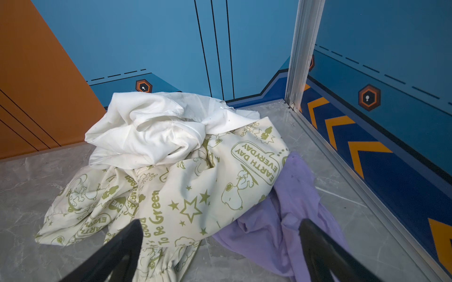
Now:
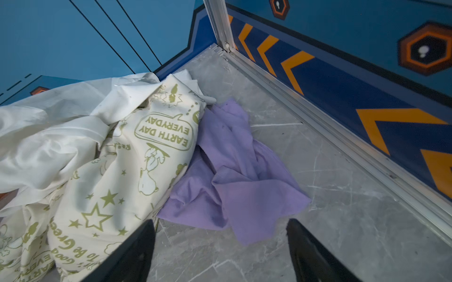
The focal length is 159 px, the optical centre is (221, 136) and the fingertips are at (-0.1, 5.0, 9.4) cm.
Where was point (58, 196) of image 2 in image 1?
[153, 174]
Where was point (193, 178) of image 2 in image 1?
[265, 212]
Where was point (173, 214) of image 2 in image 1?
[228, 236]
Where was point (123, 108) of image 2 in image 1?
[220, 127]
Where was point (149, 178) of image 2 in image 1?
[237, 195]
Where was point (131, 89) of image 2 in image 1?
[233, 116]
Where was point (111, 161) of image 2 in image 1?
[205, 165]
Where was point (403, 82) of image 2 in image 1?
out of view
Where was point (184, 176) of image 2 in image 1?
[256, 206]
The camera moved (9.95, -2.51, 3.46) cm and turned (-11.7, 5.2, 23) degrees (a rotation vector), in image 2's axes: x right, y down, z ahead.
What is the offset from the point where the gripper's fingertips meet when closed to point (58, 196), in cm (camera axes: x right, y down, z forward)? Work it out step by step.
In image 1: (153, 174)
Lens distortion: small
Corrected for the turn = (153, 174) rotated by (11.7, -5.2, -23) degrees = (153, 168)
Shift in x = 153 - 58 = 95 px
Pixels from centre = 153 - 221 = -68 px
Depth = (focal length · move right - pixels from centre · move ahead) / shift = (159 · 9.95 - (-68) · 3.46) / 95 = (1582.05 - (-235.28)) / 95 = 1817.33 / 95 = 19.1 cm
Right of the camera ≈ -19.6 cm
Down from the camera ≈ 6.8 cm
Offset = (right, down, depth) - fingertips = (-19.6, 6.8, 19.1) - (-0.1, 5.0, 9.4) = (-19.5, 1.8, 9.7) cm
Between the fingers? no
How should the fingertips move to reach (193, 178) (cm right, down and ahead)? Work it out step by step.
In image 1: (265, 212)
Lens distortion: small
Corrected for the turn = (265, 212) rotated by (11.7, -5.2, -23) degrees = (266, 157)
Shift in x = 266 - 193 = 73 px
Pixels from centre = 266 - 221 = 45 px
Depth = (focal length · move right - pixels from centre · move ahead) / shift = (159 · 9.95 - 45 · 3.46) / 73 = (1582.05 - 155.7) / 73 = 1426.35 / 73 = 19.5 cm
Right of the camera ≈ -3.4 cm
Down from the camera ≈ 4.8 cm
Offset = (right, down, depth) - fingertips = (-3.4, 4.8, 19.5) - (-0.1, 5.0, 9.4) = (-3.3, -0.2, 10.1) cm
Between the fingers? no
